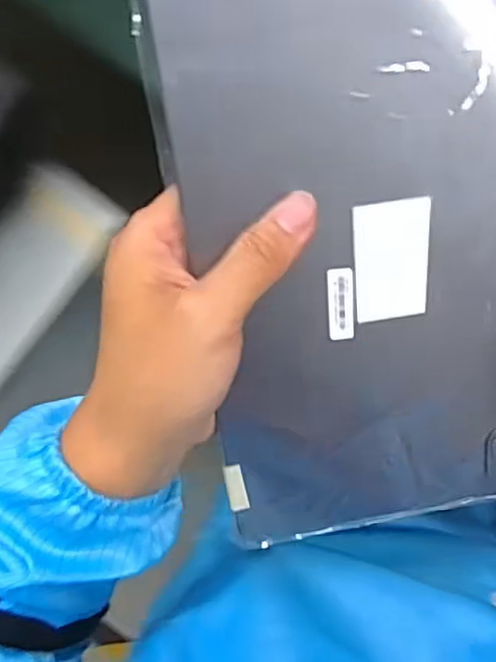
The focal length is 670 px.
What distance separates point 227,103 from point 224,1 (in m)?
0.033

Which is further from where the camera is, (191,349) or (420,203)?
(420,203)

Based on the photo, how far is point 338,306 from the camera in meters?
0.292

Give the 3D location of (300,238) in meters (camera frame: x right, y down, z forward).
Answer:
(0.021, -0.034, 0.269)

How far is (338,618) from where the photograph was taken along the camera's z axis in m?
0.324

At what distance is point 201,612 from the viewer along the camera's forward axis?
0.323 metres

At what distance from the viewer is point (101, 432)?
0.278m

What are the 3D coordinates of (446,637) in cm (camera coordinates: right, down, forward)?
(10.6, 16.4, 33.2)

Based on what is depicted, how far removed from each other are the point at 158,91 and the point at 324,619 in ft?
0.813

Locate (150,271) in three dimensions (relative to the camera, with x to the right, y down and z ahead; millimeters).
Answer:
(-38, -21, 273)

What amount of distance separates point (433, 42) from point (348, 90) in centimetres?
3.6

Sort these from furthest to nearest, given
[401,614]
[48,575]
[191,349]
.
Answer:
[401,614] > [48,575] > [191,349]

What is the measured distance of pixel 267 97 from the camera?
0.277 metres

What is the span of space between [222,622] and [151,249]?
0.584 ft

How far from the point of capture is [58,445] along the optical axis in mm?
290

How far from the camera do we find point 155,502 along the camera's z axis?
0.321 metres

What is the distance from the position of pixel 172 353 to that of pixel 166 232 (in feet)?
0.170

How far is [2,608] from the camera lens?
30.5cm

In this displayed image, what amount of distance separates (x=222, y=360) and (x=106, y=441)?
0.062m

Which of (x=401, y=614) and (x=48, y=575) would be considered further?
(x=401, y=614)

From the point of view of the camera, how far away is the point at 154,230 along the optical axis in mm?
277

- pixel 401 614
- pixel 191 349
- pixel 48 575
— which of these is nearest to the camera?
pixel 191 349
